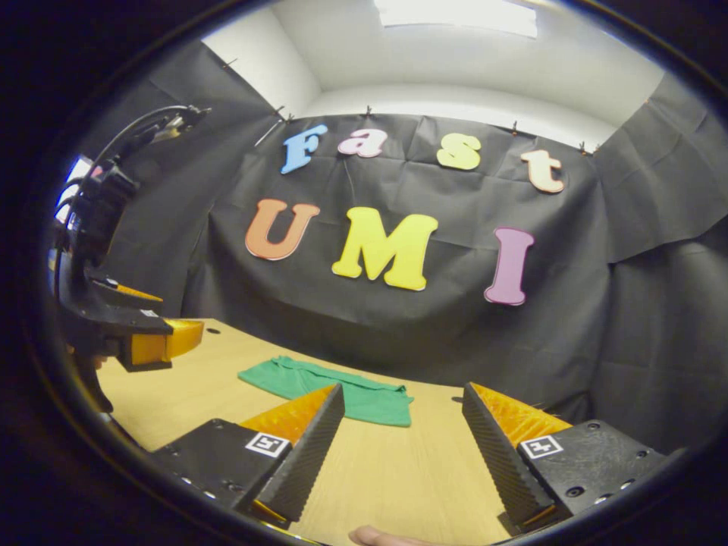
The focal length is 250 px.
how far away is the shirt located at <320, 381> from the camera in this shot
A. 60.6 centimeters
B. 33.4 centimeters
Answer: A. 60.6 centimeters
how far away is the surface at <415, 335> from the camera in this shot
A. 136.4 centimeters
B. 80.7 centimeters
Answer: B. 80.7 centimeters
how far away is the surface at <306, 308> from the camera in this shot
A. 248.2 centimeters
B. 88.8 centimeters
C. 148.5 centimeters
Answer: B. 88.8 centimeters
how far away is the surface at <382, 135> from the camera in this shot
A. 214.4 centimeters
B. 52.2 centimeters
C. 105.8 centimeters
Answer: C. 105.8 centimeters
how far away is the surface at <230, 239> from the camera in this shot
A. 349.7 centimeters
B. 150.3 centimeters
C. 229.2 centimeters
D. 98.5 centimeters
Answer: D. 98.5 centimeters
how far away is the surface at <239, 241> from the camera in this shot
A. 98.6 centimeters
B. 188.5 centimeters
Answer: A. 98.6 centimeters
